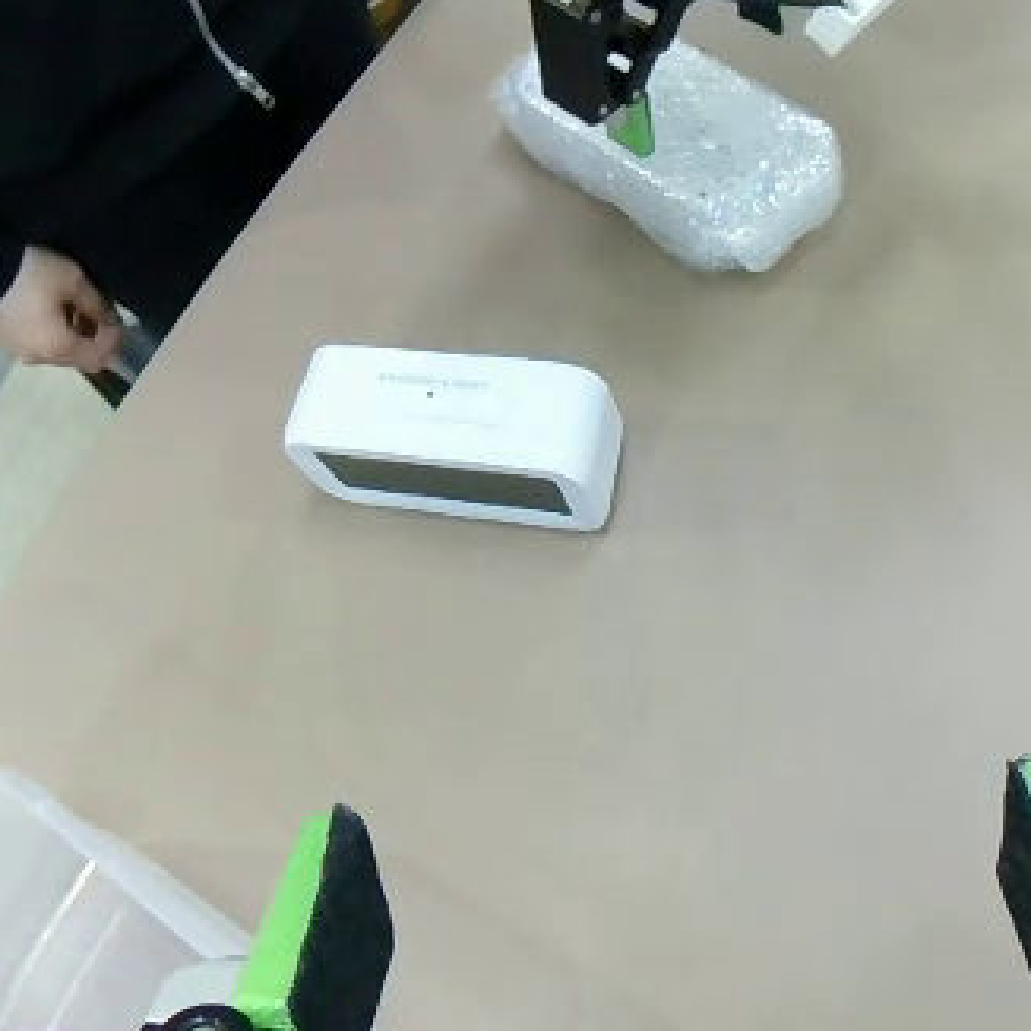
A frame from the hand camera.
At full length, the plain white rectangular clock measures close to 0.14 m.
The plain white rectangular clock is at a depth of 0.45 m.
